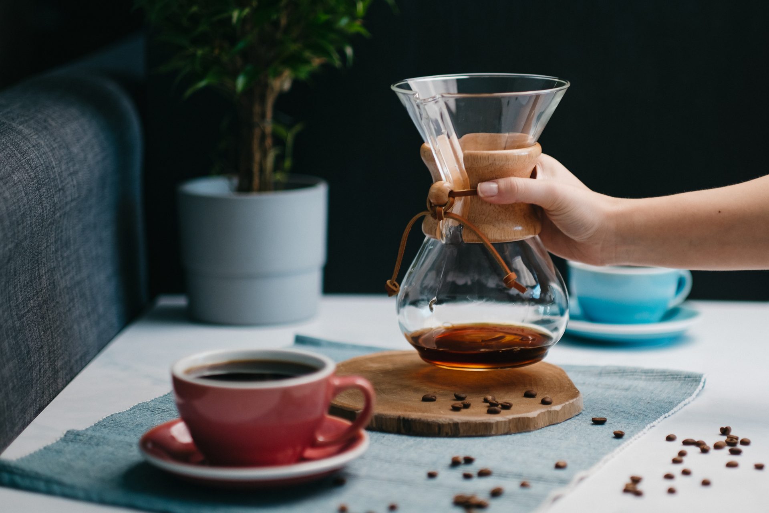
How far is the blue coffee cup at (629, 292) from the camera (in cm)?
114.6
